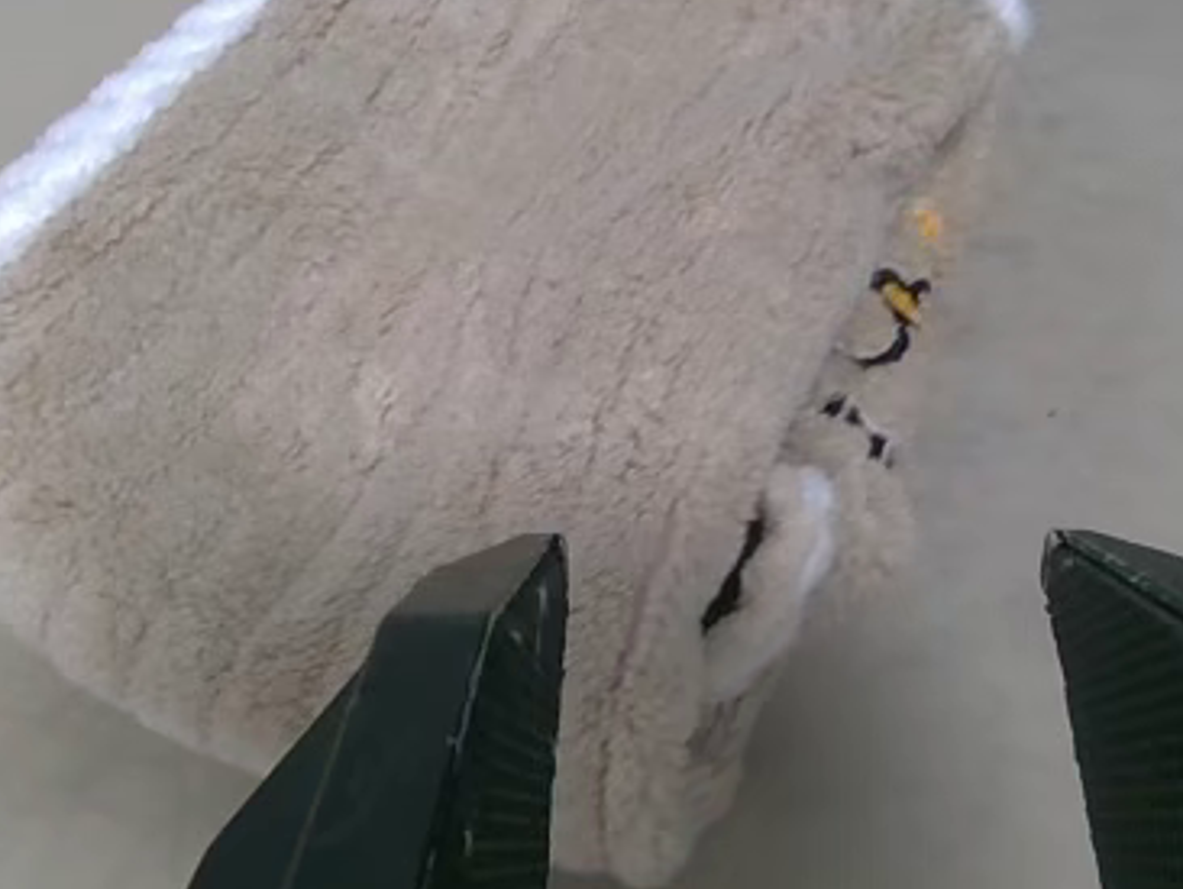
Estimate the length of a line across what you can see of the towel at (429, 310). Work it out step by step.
Physical span ≈ 11.2 cm
Edges: (0, 173), (896, 459)
Apparent span = √((896 − 0)² + (459 − 173)²) = 941 px
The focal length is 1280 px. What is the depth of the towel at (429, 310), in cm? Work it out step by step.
Distance from the camera = focal length × physical span / apparent span = 1280 × 11.2 / 941 = 15.2 cm
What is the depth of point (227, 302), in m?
0.150
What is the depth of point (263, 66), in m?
0.169
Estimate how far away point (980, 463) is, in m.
0.183
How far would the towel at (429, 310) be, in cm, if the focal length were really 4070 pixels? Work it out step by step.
Distance from the camera = focal length × physical span / apparent span = 4070 × 11.2 / 941 = 48.4 cm
